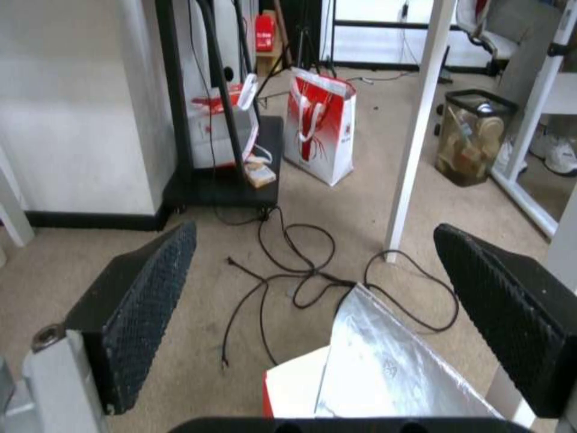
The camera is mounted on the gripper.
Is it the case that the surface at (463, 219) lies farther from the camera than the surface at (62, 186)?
Yes
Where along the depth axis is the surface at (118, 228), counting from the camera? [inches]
Approximately 40.4 in.
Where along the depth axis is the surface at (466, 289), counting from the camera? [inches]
Roughly 4.0 in.
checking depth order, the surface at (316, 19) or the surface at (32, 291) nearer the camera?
The nearer one is the surface at (32, 291).
